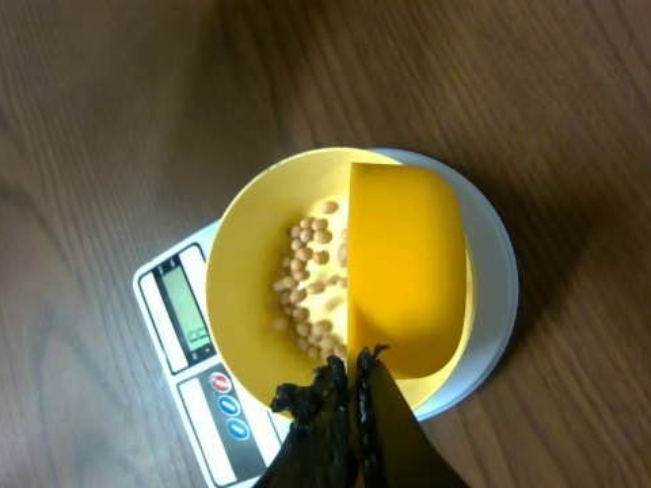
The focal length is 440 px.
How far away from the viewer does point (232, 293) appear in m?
0.213

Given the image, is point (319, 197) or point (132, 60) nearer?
point (319, 197)

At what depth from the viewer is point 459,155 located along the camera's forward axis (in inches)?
10.12

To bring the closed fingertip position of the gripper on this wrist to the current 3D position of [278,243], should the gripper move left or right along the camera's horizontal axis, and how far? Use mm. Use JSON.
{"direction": "left", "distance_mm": 27}

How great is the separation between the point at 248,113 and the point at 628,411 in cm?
28.3

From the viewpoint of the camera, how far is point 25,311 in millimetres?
335

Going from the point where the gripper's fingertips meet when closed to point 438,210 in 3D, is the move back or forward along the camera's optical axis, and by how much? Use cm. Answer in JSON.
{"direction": "forward", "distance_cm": 2.6}

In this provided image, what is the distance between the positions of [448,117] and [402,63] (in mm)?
46

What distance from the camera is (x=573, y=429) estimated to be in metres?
0.231

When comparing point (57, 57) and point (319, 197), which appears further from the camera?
point (57, 57)

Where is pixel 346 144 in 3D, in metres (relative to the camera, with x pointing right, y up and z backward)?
(0.014, 0.063, -0.276)

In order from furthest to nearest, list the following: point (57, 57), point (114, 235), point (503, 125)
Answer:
point (57, 57)
point (114, 235)
point (503, 125)

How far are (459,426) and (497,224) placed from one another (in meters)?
0.117

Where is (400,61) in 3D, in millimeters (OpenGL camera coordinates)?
(47, 113, -271)

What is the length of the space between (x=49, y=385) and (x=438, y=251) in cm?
32.6

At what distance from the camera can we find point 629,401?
224 millimetres

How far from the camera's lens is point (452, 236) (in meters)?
0.119

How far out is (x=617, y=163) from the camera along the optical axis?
23.4cm

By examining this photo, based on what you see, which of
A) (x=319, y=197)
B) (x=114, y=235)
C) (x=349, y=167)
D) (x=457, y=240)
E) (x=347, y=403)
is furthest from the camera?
(x=114, y=235)

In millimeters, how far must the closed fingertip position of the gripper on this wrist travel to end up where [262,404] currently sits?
105

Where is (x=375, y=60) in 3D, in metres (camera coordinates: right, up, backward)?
(0.031, 0.116, -0.275)

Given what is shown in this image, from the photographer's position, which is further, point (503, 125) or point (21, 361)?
point (21, 361)

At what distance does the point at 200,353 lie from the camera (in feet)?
0.896

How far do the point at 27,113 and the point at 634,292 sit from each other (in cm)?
43.5

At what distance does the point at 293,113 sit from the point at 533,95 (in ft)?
0.479

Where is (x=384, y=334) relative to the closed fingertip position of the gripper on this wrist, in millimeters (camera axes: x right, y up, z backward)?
(12, 12, -16)

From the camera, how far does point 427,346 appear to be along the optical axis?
0.114 metres
